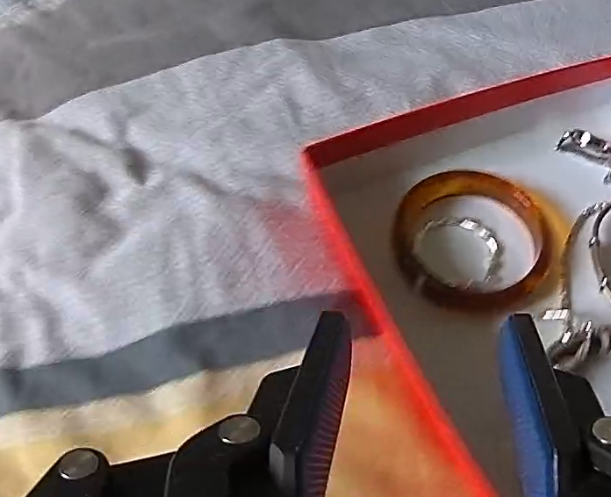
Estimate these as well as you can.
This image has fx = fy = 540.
<question>The surface at (198, 455) is how far from the surface at (220, 74)?</question>
<answer>Around 11.1 inches</answer>
<question>Verify: the surface at (485, 451) has smaller depth from the camera than the surface at (198, 455). Reply YES or NO.</question>
<answer>NO</answer>
<question>Give the 3D distance separating the surface at (564, 232) and the surface at (485, 451).</question>
<answer>Around 4.6 inches</answer>
<question>What is the depth value of the surface at (220, 74)?</question>
<answer>Around 12.6 inches</answer>
<question>Less than 6 inches from the camera: is that where the surface at (176, 97) is? Reply YES or NO.</question>
<answer>NO</answer>
<question>How far away does the surface at (92, 116) sit from the point where this was shot?</question>
<answer>Around 12.4 inches</answer>
